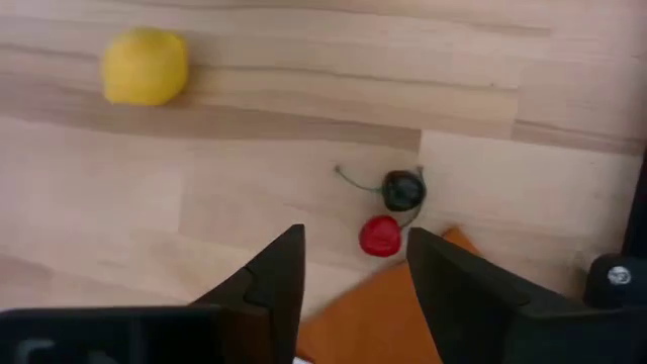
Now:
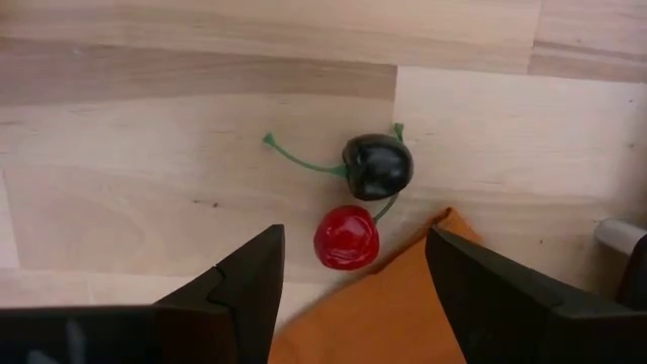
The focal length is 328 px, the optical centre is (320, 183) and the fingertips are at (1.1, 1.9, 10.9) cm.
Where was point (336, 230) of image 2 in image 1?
[374, 230]
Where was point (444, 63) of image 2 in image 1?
[452, 130]
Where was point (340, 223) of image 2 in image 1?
[376, 226]
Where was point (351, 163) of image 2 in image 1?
[385, 186]
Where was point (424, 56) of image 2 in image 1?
[439, 125]
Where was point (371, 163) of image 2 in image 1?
[399, 187]
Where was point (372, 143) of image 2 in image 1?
[401, 175]
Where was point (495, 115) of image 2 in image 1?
[489, 166]
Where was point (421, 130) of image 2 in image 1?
[438, 172]
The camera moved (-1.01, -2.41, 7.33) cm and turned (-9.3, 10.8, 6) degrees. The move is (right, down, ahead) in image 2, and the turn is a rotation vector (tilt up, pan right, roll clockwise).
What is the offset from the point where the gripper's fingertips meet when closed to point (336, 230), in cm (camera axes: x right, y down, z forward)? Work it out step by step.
Match in image 1: (374, 230)
Lens distortion: small
Without the rotation = (374, 230) rotated by (9.3, -10.8, -6) degrees = (313, 174)
Shift in y = 174 − 230 = -56 px
Pixels from centre = 174 − 183 = -9 px
Depth = (focal length × move down − pixels from centre × move ahead) / shift = (328 × (-2.41) − (-9) × 7.33) / (-56) = (-790.48 − (-65.97)) / (-56) = -724.51 / (-56) = 12.9 cm
Right of the camera = (x − centre x) × depth / focal length = (336 − 320) × 12.9 / 328 = 0.6 cm
Down from the camera = (y − centre y) × depth / focal length = (230 − 183) × 12.9 / 328 = 1.8 cm
Offset = (right, down, depth) − fingertips = (0.6, 1.8, 12.9) − (1.1, 1.9, 10.9) = (-0.5, -0.1, 2.0) cm
Between the fingers? no
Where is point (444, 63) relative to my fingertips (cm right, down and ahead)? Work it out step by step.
Match in image 1: (452, 130)
Lens distortion: small
Without the rotation = (452, 130) rotated by (9.3, -10.8, -6) degrees = (380, 67)
Shift in x = 380 − 444 = -64 px
Pixels from centre = 380 − 320 = 60 px
Depth = (focal length × move right − pixels from centre × move ahead) / shift = (328 × (-1.01) − 60 × 7.33) / (-64) = (-331.28 − 439.8) / (-64) = -771.08 / (-64) = 12.0 cm
Right of the camera = (x − centre x) × depth / focal length = (444 − 320) × 12.0 / 328 = 4.5 cm
Down from the camera = (y − centre y) × depth / focal length = (63 − 183) × 12.0 / 328 = -4.4 cm
Offset = (right, down, depth) − fingertips = (4.5, -4.4, 12.0) − (1.1, 1.9, 10.9) = (3.4, -6.3, 1.1) cm
Between the fingers? no
